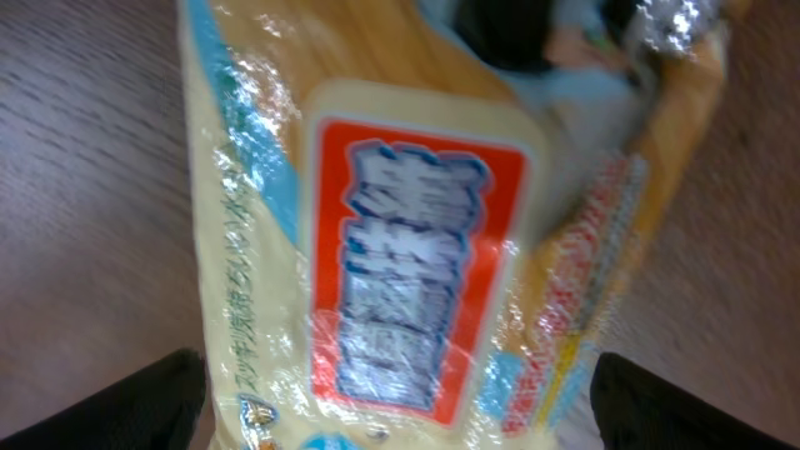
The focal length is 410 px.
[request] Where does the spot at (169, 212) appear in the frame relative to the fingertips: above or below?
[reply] above
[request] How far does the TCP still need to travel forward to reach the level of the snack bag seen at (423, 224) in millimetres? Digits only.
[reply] 9
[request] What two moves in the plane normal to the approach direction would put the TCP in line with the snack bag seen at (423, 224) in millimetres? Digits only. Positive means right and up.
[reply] 6, 34
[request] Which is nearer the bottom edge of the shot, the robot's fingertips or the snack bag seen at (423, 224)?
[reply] the robot's fingertips
